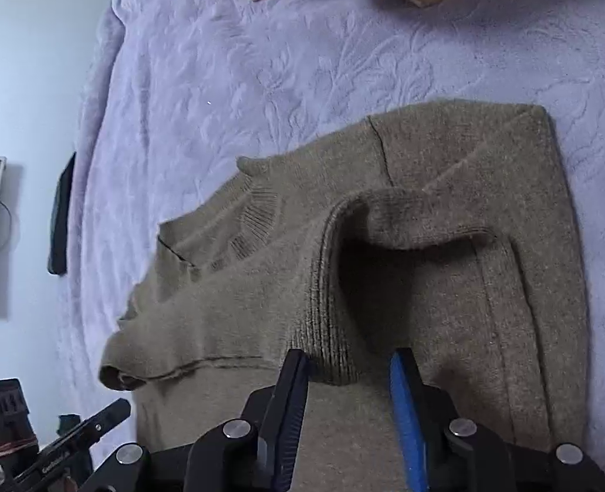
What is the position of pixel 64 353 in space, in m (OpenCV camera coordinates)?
(-0.641, 0.265, 0.776)

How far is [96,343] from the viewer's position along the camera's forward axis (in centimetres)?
53.2

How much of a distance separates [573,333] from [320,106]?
7.27 inches

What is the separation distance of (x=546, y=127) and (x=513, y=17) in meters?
0.066

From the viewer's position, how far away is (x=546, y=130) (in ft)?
0.377

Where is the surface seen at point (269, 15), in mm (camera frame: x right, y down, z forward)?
(-36, -208, 279)

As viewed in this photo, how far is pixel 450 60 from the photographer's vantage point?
15.2 centimetres

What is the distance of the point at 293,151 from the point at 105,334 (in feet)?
1.476

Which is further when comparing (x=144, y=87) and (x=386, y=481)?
(x=144, y=87)

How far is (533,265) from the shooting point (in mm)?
115

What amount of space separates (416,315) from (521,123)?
0.093 meters

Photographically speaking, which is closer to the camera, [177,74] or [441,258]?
[441,258]

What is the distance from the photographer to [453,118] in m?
0.142

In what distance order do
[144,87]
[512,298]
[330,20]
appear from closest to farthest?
[512,298]
[330,20]
[144,87]

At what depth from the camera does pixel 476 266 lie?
129 mm

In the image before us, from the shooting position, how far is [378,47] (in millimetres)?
184

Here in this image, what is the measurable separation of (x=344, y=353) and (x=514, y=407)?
0.070 meters

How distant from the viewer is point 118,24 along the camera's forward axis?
841mm

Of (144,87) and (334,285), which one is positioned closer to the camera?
(334,285)

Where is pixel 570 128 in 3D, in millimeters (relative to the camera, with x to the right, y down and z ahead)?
(104, -50, 109)

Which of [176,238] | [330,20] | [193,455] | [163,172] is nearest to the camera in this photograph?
[193,455]

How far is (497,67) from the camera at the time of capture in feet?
0.439

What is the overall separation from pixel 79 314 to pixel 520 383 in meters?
0.751
